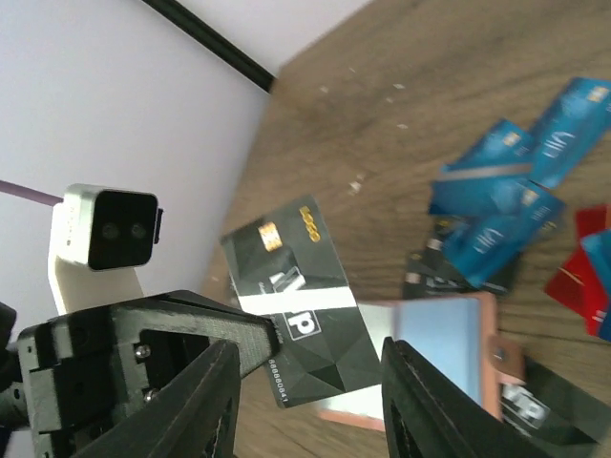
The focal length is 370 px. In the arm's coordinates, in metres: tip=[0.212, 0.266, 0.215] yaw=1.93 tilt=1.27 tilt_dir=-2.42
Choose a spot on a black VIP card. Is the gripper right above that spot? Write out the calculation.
Black VIP card: at (563, 420)
Where the gripper would land: (590, 448)
Gap right in the image ≈ -0.007 m
Gap up in the image ≈ 0.015 m
Image right, in the arm's axes = (cos(yaw), sin(yaw)) = (cos(1.93), sin(1.93)) = (-0.352, 0.936)
Image up, in the arm's axes = (-sin(yaw), cos(yaw)) = (-0.936, -0.352)
Move = gap right × image right + gap up × image up = -0.007 × (-0.352, 0.936) + 0.015 × (-0.936, -0.352) = (-0.012, -0.012) m
Target = tip + move = (0.212, 0.266) + (-0.012, -0.012) = (0.200, 0.254) m
Distance to move = √((-0.012)² + (-0.012)²) = 0.017 m
Lined up (within 0.02 m)? 0.017 < 0.02, so yes
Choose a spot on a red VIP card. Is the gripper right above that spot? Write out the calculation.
Red VIP card: at (593, 219)
Where the gripper would land: (590, 448)
Gap right in the image ≈ 0.055 m
Gap up in the image ≈ 0.125 m
Image right, in the arm's axes = (cos(yaw), sin(yaw)) = (cos(1.93), sin(1.93)) = (-0.352, 0.936)
Image up, in the arm's axes = (-sin(yaw), cos(yaw)) = (-0.936, -0.352)
Move = gap right × image right + gap up × image up = 0.055 × (-0.352, 0.936) + 0.125 × (-0.936, -0.352) = (-0.136, 0.007) m
Target = tip + move = (0.212, 0.266) + (-0.136, 0.007) = (0.076, 0.273) m
Distance to move = √((-0.136)² + 0.007²) = 0.136 m
Lined up (within 0.02 m)? 0.136 ≥ 0.02, so no
